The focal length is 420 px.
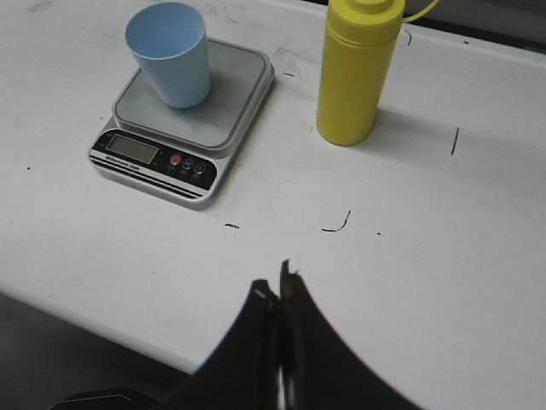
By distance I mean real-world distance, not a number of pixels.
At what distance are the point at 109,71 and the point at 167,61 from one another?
19.7 centimetres

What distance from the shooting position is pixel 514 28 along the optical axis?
524 mm

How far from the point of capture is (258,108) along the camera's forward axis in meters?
0.501

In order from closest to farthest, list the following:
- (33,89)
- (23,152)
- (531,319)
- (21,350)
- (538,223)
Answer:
(531,319)
(538,223)
(23,152)
(33,89)
(21,350)

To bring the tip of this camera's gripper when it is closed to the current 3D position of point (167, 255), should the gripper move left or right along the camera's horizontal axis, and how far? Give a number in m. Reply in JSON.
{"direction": "left", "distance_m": 0.105}

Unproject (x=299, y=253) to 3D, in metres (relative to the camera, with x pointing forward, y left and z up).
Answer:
(0.415, -0.028, -0.057)

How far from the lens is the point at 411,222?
426mm

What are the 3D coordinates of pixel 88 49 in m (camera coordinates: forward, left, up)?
(0.557, 0.239, 0.192)

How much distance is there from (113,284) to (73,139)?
18.7 centimetres

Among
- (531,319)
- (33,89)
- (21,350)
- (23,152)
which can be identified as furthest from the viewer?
(21,350)

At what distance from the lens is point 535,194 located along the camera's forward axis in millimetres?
436

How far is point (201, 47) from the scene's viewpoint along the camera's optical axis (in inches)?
15.45

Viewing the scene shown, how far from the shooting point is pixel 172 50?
43.7cm

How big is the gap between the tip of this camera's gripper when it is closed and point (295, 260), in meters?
0.297

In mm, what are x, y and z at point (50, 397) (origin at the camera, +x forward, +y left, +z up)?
(1013, 525, -484)

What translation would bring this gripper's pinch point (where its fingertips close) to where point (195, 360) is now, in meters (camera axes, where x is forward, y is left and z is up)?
(0.254, 0.068, -0.113)

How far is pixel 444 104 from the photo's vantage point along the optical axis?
49.5 centimetres

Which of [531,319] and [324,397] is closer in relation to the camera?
[324,397]

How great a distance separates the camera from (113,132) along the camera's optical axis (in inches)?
18.26

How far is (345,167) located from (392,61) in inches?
6.71

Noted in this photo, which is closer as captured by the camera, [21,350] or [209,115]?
[209,115]

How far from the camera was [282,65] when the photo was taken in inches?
20.94

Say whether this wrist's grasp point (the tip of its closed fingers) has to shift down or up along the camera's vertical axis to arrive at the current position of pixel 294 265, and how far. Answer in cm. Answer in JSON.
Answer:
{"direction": "down", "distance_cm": 3.6}

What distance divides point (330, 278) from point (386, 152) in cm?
16.0

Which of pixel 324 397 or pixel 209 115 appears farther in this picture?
pixel 209 115

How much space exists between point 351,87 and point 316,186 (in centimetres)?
11.1

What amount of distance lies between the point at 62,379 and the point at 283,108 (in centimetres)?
92.3
